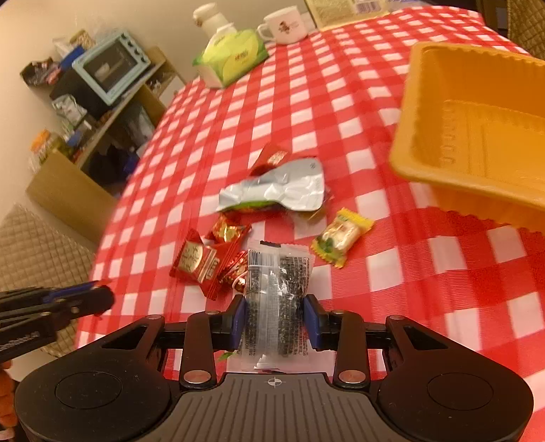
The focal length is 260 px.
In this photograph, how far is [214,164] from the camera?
0.340 meters

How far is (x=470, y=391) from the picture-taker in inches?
1.54

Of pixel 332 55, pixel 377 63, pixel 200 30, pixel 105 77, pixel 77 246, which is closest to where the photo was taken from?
pixel 377 63

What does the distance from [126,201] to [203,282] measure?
0.302m

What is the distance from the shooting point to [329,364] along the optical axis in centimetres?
14.1

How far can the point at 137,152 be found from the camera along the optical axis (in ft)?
3.590

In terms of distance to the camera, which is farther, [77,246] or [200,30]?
[200,30]

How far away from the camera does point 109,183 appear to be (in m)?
1.022

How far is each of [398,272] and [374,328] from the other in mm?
94

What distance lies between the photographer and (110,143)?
3.824ft

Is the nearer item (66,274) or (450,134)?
(450,134)

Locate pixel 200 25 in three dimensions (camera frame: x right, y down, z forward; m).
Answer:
(-0.181, -0.495, 0.514)

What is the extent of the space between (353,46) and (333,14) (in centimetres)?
19.7

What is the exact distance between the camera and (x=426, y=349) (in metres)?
0.067

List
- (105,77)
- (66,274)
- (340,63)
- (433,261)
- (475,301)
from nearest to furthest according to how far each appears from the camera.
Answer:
(475,301)
(433,261)
(340,63)
(66,274)
(105,77)

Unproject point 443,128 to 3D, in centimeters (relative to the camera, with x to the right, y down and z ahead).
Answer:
(16.8, -9.5, 21.1)

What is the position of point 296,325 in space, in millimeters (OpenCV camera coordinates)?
(13, 55, 131)

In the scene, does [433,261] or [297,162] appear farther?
[297,162]

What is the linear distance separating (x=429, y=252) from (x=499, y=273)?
0.188ft

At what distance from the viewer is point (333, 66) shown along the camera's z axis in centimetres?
36.6

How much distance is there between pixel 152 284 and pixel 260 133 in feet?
0.753

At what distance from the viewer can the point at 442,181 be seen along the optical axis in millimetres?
119

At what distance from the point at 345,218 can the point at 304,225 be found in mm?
39
